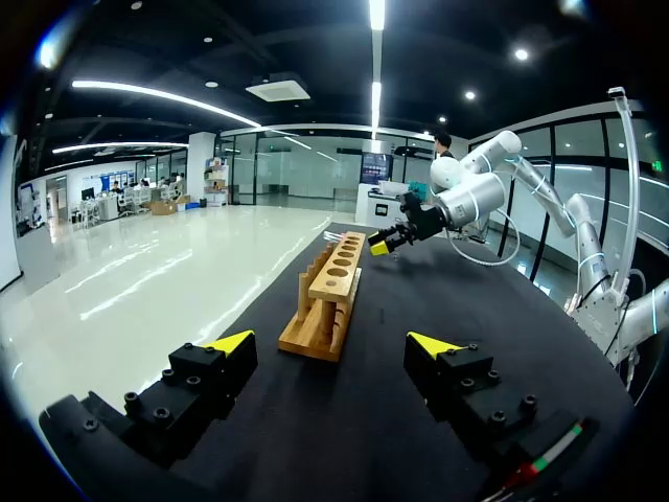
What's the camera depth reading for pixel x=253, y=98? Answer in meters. around 3.23 m
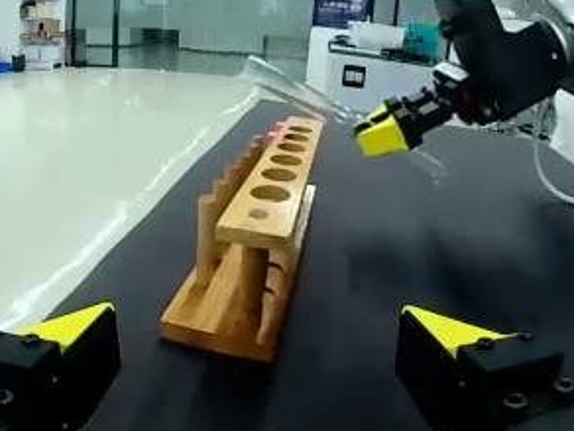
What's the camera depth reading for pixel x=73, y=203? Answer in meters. around 2.10 m
